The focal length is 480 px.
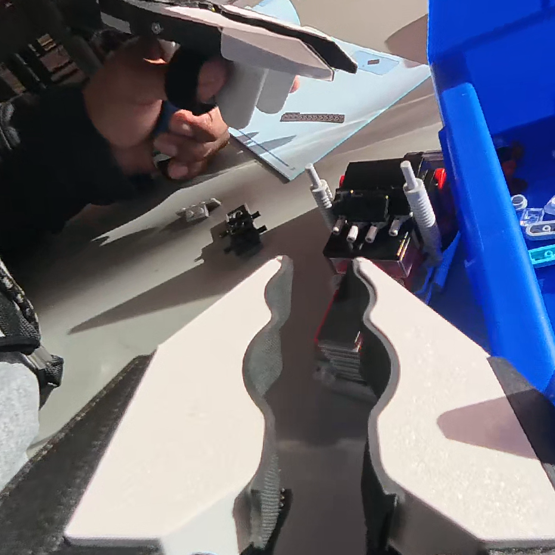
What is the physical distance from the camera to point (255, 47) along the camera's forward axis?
28.0 centimetres

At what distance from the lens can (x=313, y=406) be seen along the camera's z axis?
7.84 inches

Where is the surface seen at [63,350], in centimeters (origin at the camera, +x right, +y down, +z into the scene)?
(-13.0, 4.7, 31.2)

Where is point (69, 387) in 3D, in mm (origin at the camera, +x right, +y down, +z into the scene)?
(-117, 65, 285)

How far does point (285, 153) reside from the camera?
342 millimetres

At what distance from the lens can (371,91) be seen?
1.135ft

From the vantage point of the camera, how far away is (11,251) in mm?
415

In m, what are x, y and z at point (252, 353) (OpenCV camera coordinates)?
(-0.004, 0.016, 0.098)

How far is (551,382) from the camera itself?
0.081 m

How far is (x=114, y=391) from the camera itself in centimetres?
8.8

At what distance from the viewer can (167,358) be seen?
3.78 inches

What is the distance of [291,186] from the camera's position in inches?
12.37
